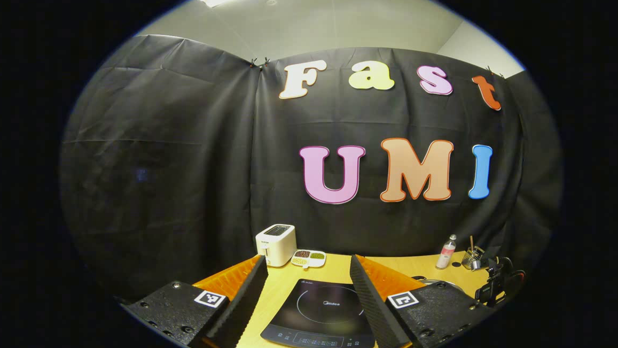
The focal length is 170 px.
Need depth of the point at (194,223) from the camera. Maybe 60.5 cm.
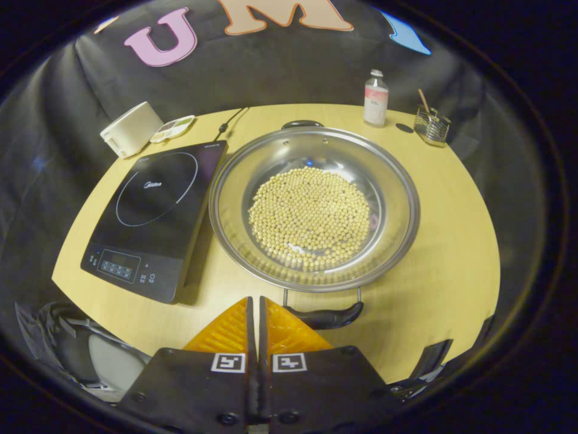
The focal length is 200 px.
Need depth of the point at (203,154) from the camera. Maybe 33.9 cm.
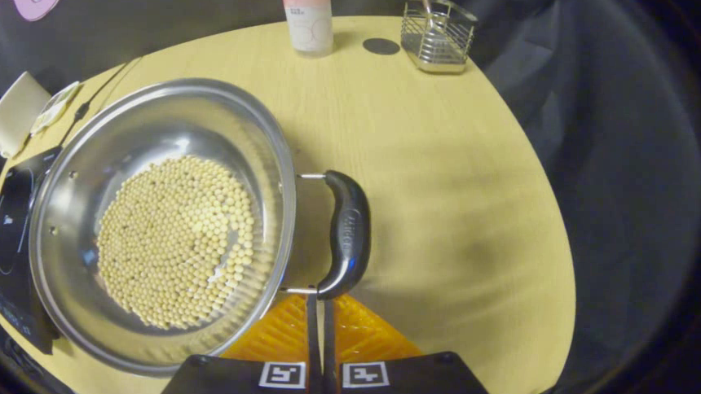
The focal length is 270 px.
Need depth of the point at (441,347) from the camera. Maybe 17.5 cm.
